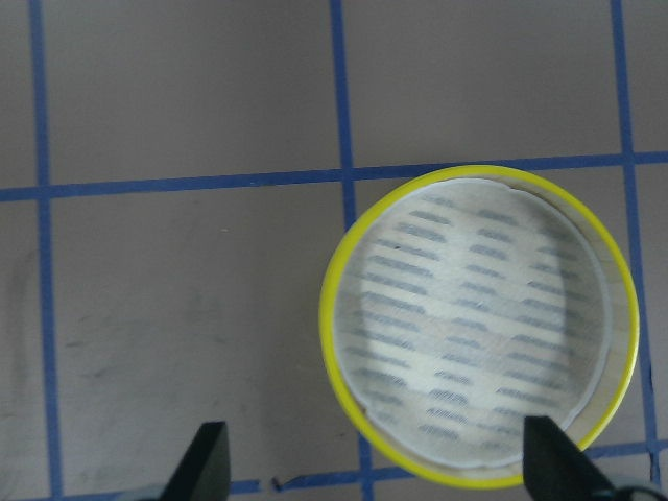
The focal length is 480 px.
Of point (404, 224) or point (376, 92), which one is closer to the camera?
point (404, 224)

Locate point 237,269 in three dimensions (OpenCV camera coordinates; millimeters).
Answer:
(-81, 18, 380)

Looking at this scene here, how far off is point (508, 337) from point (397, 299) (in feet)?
0.298

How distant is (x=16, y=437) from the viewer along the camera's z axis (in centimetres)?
36.8

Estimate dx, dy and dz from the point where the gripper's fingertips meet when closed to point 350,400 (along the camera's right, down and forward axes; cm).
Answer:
(-0.4, 4.0, 15.7)

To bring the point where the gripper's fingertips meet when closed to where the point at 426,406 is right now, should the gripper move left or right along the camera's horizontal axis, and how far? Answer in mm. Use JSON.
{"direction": "right", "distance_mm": 53}

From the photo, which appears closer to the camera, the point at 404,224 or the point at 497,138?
the point at 404,224

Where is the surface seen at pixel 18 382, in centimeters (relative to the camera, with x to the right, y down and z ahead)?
(-24.8, 10.4, 36.9)

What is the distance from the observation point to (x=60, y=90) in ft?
1.231

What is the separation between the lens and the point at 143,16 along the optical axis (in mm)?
380

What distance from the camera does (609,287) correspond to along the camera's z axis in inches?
14.17

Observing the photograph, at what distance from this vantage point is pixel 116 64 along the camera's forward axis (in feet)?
1.241

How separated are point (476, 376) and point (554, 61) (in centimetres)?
26.5

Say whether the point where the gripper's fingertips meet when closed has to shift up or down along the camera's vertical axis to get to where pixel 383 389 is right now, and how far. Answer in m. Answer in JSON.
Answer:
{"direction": "down", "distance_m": 0.045}

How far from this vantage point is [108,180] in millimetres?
376

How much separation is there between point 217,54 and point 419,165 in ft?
0.601

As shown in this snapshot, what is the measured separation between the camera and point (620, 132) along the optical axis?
400mm

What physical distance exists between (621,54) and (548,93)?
72mm

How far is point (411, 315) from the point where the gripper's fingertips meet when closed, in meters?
0.206

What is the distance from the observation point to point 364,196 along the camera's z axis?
1.270ft

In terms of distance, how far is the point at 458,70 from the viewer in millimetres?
393

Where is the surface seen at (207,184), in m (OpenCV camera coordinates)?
(-0.105, -0.050, 0.380)

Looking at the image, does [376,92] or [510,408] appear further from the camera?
[376,92]

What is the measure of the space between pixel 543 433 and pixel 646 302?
33.2 centimetres

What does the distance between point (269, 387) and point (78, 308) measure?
0.160m
